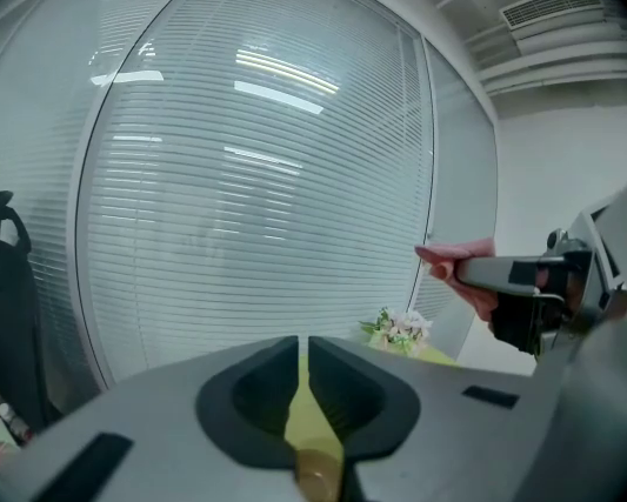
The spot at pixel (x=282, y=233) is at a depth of 41.8cm.
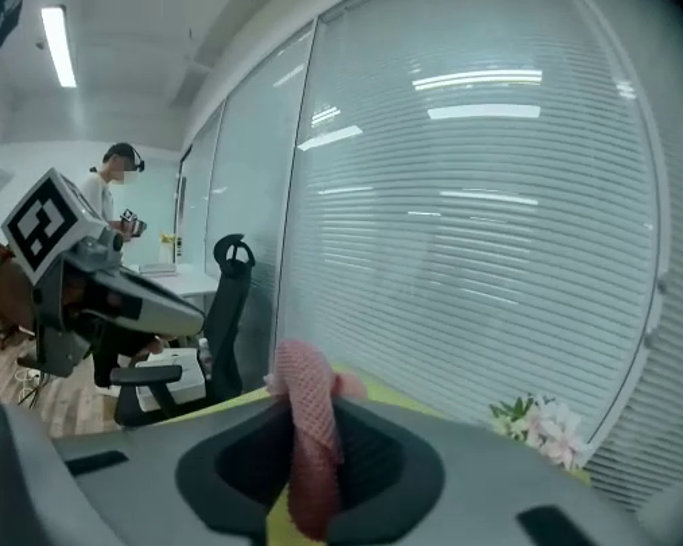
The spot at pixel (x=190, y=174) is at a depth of 171.4cm.
